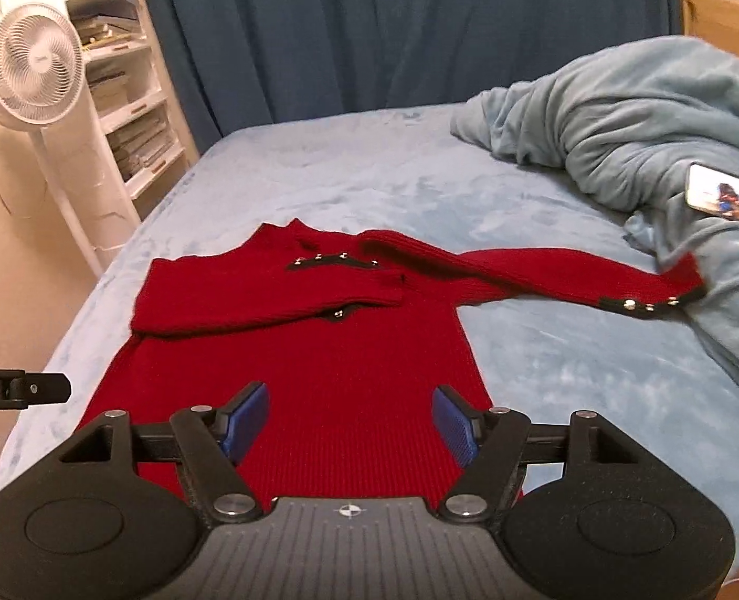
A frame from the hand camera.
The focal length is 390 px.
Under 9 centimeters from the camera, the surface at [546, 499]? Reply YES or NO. YES
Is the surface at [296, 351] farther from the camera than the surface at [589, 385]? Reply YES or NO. YES
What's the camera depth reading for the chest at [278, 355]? 46.2 centimeters
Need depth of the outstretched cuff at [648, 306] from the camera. 42.5 centimeters
